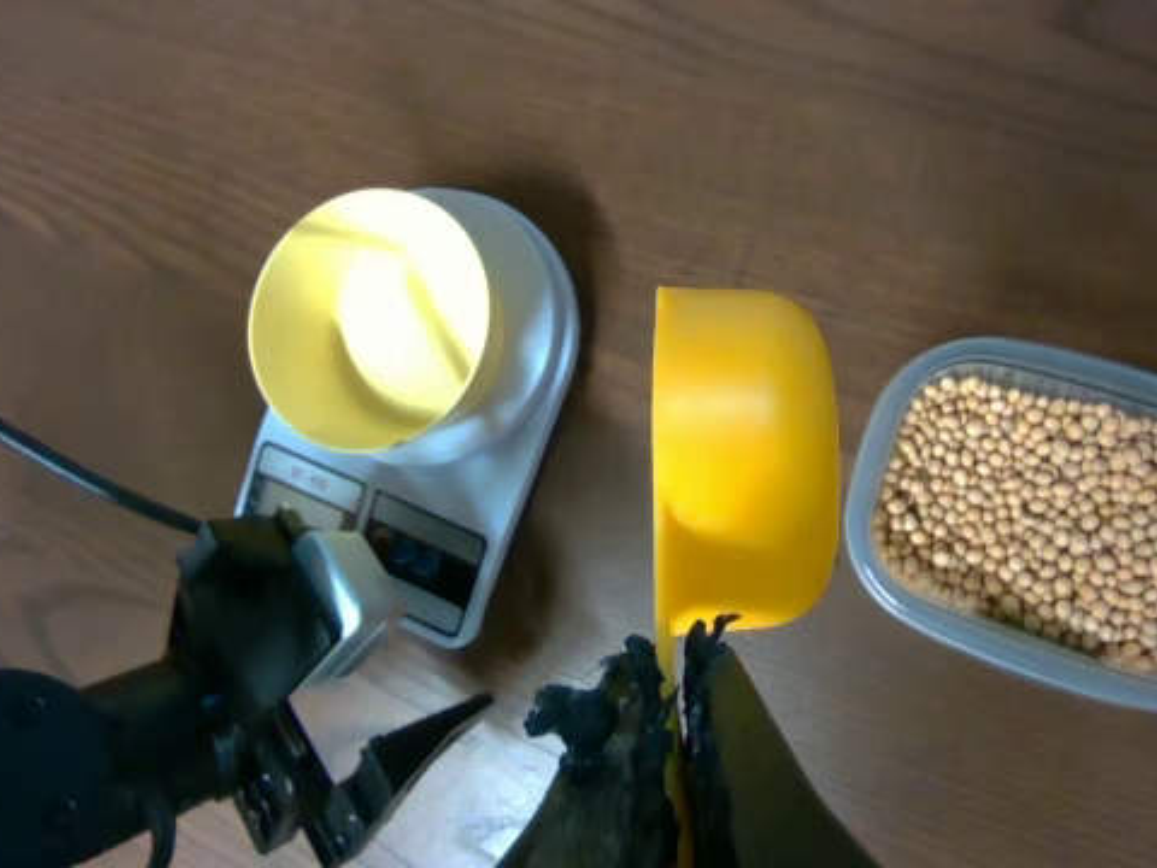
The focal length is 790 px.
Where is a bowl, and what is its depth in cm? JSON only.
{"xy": [1052, 372], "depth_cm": 30.4}
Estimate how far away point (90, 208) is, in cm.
48.6
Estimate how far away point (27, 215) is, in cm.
49.6
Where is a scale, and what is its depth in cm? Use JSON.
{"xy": [430, 495], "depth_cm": 39.5}
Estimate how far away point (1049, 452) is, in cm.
31.4
